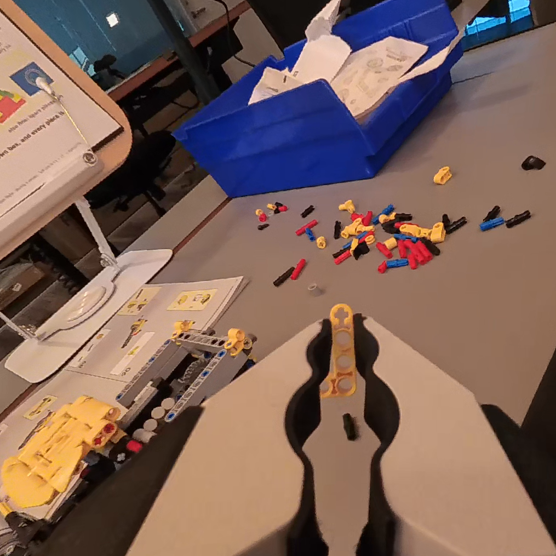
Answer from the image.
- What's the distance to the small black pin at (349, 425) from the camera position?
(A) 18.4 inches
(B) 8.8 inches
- B
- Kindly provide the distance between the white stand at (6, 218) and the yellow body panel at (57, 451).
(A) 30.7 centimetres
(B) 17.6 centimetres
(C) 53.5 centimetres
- A
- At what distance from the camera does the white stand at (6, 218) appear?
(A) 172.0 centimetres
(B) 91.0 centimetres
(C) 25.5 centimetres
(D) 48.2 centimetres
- D
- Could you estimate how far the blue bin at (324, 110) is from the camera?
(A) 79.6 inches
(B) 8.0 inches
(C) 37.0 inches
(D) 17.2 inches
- D
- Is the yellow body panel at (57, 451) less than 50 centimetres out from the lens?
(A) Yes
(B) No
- A
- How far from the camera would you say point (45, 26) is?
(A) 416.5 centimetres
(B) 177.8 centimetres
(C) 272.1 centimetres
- A
